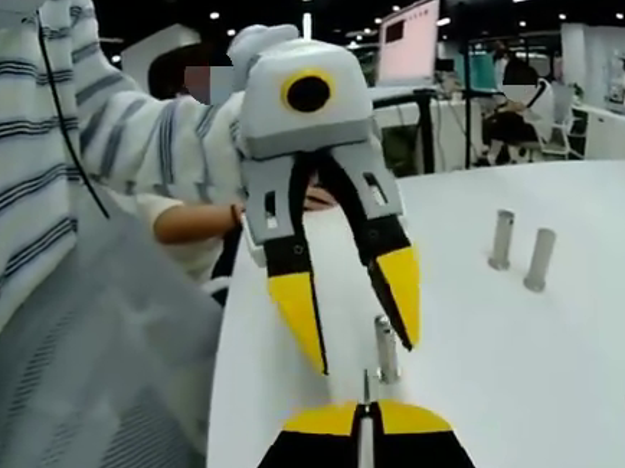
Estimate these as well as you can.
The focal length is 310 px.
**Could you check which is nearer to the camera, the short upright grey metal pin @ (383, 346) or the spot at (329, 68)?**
The spot at (329, 68).

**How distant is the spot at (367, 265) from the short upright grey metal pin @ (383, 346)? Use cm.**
7.2 centimetres.

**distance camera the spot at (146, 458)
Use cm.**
16.2 centimetres.

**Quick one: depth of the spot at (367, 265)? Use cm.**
15.0 centimetres.

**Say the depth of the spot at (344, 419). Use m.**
0.085 metres.

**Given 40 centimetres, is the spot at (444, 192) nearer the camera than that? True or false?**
False.

